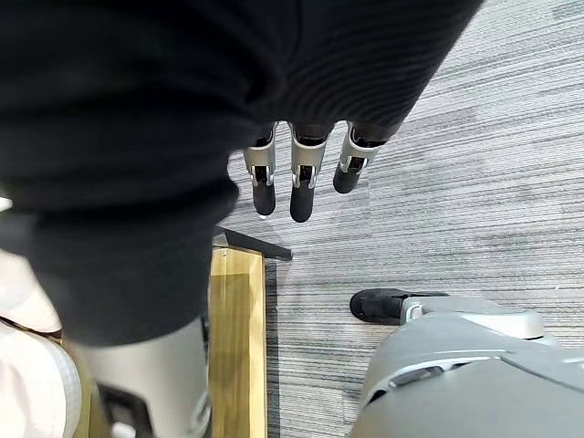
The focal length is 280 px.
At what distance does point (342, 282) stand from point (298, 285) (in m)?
0.10

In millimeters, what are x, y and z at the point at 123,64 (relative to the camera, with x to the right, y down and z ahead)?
(-20, -20, 34)

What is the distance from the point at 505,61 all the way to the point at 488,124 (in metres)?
0.13

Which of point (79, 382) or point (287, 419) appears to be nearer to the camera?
point (79, 382)

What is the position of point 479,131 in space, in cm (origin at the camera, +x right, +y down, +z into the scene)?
(35.6, -17.7, 50.1)

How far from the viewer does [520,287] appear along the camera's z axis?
44.6 cm

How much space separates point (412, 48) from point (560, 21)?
71.8 cm

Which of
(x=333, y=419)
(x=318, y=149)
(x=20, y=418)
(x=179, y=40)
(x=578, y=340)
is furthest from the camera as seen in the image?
(x=333, y=419)

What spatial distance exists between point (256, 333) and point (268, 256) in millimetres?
146

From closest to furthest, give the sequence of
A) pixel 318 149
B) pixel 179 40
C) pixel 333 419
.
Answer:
pixel 179 40, pixel 318 149, pixel 333 419

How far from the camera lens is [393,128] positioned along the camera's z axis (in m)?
0.10

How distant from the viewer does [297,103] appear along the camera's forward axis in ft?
0.21

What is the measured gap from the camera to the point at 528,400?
82 millimetres

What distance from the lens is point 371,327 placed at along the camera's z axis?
20.63 inches

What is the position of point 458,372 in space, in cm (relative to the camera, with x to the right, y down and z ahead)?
(6.8, 5.7, 10.8)

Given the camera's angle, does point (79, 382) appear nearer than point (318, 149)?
No

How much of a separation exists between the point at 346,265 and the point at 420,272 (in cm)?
13.5

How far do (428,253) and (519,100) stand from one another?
31.3 cm

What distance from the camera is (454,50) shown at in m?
0.54

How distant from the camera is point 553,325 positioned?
42.3 cm

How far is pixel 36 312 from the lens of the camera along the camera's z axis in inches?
7.69

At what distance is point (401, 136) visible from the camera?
0.55 m

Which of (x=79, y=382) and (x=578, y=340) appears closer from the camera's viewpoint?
(x=79, y=382)
